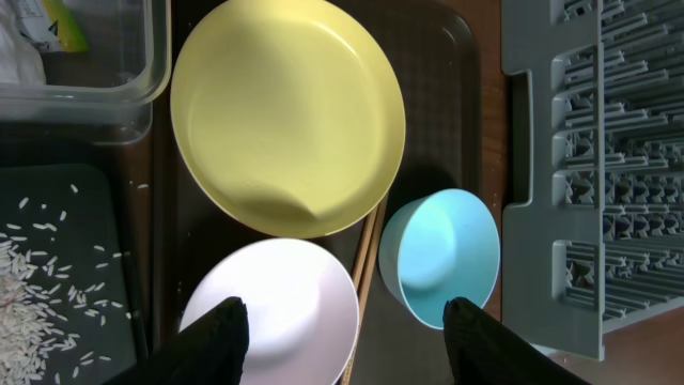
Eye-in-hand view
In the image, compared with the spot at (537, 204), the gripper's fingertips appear lower.
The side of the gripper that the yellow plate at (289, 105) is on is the left.
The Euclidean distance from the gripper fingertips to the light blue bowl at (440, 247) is 27.8 centimetres.
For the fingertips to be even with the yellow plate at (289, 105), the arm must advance 20.7 centimetres.
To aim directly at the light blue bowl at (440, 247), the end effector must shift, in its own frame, down.
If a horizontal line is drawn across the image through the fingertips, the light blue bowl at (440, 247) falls above it.
